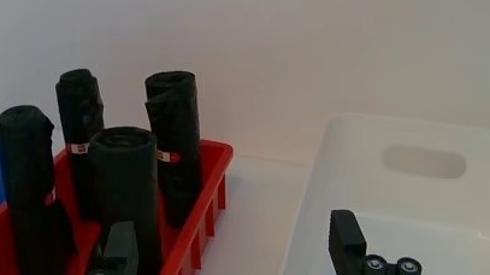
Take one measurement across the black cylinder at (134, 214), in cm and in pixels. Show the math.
Physical size: about 4.1 cm
Endpoints: (101, 216), (157, 213)
Size in pixels = sqrt((157 - 101)^2 + (216 - 213)^2) = 56 px
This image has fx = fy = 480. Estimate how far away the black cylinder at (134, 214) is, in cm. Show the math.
Depth = focal length * physical size / size in pixels = 480 * 4.1 / 56 = 35.1 cm
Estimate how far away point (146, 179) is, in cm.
33.6
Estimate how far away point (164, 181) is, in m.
0.466
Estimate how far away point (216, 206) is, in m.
0.490
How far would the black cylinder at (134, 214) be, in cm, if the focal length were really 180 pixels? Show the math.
Depth = focal length * physical size / size in pixels = 180 * 4.1 / 56 = 13.2 cm
